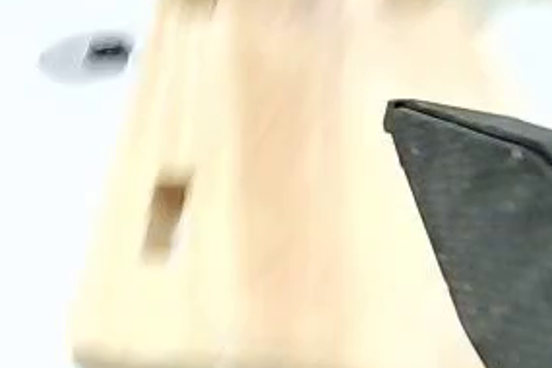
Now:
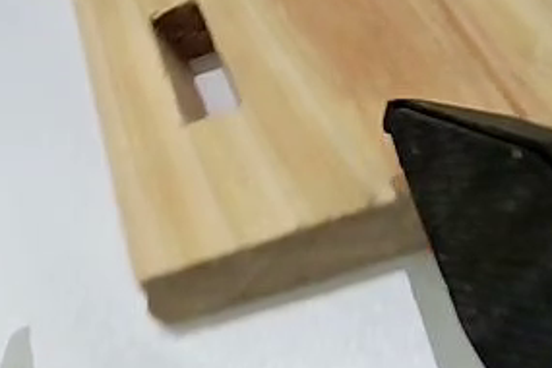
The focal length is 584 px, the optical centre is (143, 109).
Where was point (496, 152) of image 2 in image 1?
on the gripper
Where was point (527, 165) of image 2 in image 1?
on the gripper
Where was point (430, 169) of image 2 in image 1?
on the gripper
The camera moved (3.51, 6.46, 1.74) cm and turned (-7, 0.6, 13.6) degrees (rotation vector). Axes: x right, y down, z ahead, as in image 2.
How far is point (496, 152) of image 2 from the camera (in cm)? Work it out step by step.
In image 1: it moves with the camera, so can't triangulate
Depth ≈ 6.9 cm
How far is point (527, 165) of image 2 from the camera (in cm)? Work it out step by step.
In image 1: it moves with the camera, so can't triangulate
Depth ≈ 6.4 cm
